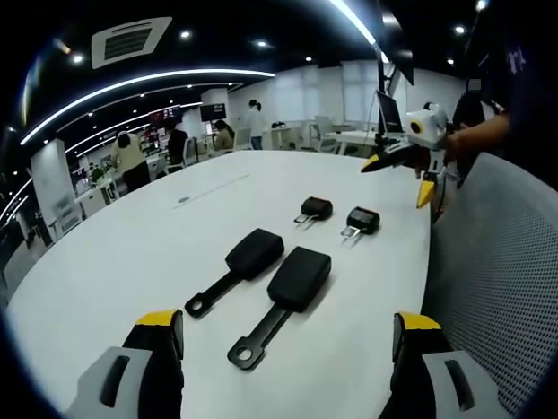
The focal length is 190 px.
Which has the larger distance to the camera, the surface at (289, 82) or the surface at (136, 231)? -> The surface at (289, 82).
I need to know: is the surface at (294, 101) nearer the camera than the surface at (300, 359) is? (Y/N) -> N.
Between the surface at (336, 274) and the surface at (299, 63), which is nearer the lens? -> The surface at (336, 274).
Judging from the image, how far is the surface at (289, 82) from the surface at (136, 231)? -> 5.14 metres.
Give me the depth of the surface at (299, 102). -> 4.20 metres.
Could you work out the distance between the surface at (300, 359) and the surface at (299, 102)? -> 4.96 metres.
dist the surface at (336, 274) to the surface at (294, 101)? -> 4.94 metres.
